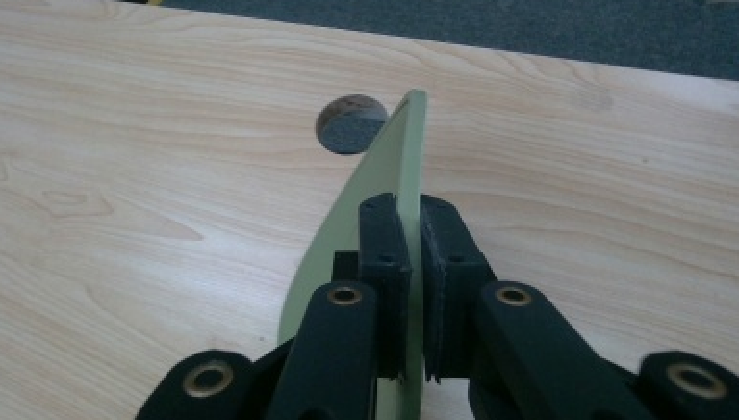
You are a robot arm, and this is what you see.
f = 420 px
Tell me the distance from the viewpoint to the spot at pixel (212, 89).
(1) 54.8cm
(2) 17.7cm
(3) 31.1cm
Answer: (3) 31.1cm
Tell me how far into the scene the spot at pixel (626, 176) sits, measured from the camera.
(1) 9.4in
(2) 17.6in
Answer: (1) 9.4in
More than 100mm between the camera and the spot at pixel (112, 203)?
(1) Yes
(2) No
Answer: (1) Yes
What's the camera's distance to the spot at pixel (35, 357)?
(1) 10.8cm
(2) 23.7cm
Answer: (2) 23.7cm
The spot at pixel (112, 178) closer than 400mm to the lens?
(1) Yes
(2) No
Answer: (1) Yes
